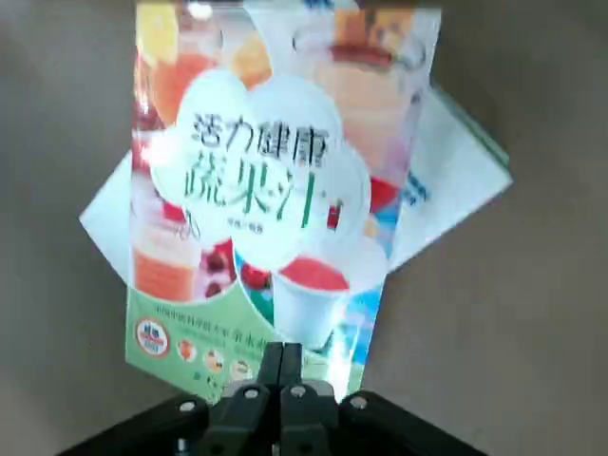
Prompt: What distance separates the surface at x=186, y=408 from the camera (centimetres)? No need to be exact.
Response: 10 cm.

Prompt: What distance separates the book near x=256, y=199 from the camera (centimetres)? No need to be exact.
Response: 21 cm.

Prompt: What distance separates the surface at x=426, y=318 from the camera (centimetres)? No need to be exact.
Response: 25 cm.

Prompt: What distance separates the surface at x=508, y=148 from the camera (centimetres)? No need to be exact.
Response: 22 cm.

